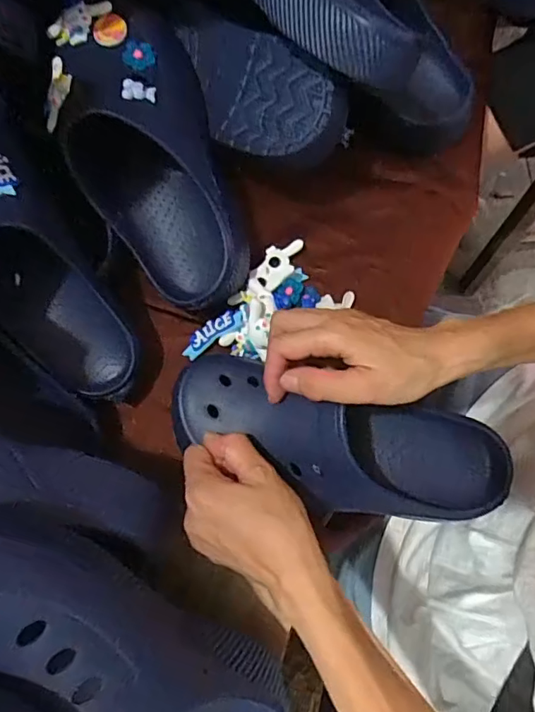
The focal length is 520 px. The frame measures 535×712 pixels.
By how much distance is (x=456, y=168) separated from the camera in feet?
1.692

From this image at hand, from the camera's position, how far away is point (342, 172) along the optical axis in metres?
0.501

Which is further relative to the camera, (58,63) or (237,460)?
(58,63)

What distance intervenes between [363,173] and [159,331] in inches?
9.74

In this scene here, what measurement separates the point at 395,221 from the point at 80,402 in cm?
33.6

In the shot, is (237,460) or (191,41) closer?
(237,460)

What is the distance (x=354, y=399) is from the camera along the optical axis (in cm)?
34.1

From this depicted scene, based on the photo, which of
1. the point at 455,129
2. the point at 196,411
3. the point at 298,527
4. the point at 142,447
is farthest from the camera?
the point at 455,129

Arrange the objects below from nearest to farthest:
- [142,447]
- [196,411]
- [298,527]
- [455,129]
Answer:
1. [298,527]
2. [196,411]
3. [142,447]
4. [455,129]

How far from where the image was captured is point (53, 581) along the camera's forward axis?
0.258m

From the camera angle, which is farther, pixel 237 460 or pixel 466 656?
pixel 466 656

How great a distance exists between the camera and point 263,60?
427mm

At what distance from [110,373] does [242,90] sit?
26.3 centimetres

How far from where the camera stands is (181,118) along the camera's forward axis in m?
0.426

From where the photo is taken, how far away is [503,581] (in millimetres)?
398

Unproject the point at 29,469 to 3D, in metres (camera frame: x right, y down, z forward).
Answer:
(-0.141, 0.067, 0.311)

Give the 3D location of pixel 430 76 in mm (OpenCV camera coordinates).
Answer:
(150, -257, 479)

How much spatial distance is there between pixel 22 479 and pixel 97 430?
13.6 cm

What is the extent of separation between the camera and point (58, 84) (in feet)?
1.400

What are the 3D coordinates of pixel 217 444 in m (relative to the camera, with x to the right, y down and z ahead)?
(-0.035, 0.062, 0.366)

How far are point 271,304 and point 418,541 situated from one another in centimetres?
27.2

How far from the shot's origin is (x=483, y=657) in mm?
407

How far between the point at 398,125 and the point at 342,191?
0.259ft
